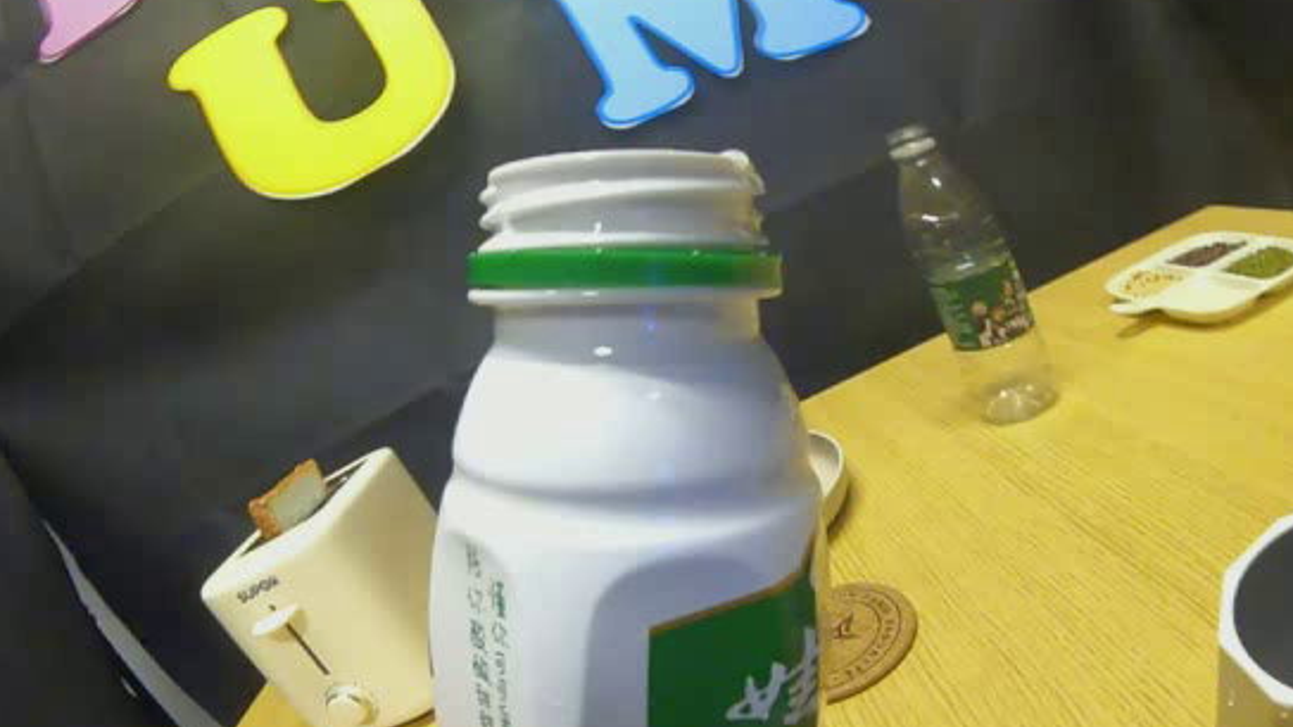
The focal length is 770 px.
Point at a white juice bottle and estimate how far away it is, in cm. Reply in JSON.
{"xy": [626, 607], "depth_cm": 8.2}
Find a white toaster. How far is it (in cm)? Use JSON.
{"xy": [322, 618], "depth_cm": 42.9}
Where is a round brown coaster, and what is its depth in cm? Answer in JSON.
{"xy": [866, 642], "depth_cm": 34.3}
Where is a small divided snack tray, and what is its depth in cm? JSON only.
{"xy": [1213, 276], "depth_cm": 53.3}
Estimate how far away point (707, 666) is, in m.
0.085
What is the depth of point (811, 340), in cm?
80.8
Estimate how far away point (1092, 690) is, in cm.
24.5
